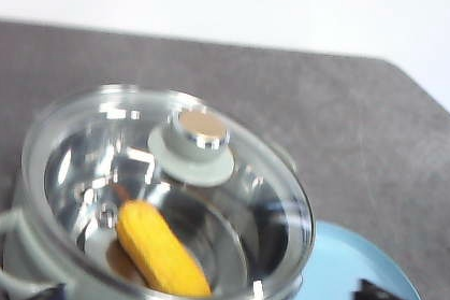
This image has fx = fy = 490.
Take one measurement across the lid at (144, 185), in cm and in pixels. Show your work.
Physical size: about 23.8 cm
Opposite edges: (39, 121), (298, 279)
Size in pixels = sqrt((298 - 39)^2 + (279 - 121)^2) = 303 px
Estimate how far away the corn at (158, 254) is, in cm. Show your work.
Physical size: about 4.0 cm
Opposite edges: (139, 269), (178, 240)
Size in pixels = sqrt((178 - 139)^2 + (269 - 240)^2) = 49 px
Distance = focal length * physical size / size in pixels = 490 * 4.0 / 49 = 40.0 cm
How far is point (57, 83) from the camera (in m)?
0.665
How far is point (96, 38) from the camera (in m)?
0.781
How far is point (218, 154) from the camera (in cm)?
36.1
